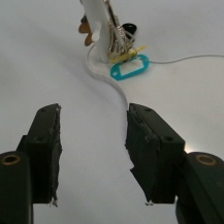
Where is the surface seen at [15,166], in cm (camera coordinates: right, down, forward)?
(-2.8, 1.6, 6.3)

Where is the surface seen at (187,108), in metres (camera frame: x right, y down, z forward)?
(0.080, -0.003, 0.259)

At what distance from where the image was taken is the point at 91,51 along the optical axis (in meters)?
0.303

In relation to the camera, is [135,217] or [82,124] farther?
[82,124]

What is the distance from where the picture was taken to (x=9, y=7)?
376 mm

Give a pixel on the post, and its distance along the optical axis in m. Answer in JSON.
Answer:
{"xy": [95, 16], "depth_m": 0.218}

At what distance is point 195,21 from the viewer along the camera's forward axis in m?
0.307

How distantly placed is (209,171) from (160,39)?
0.264m

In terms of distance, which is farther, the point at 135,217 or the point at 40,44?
the point at 40,44

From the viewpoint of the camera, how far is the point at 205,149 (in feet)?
0.791

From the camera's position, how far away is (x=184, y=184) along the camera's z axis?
7.5cm

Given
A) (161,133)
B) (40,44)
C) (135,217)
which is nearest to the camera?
(161,133)

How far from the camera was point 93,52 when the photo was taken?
0.991 feet

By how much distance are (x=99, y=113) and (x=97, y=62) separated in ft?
0.223

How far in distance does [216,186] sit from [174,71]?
231mm

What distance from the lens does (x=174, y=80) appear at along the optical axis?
27.4cm

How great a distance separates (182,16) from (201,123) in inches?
5.93

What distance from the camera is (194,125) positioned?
251mm
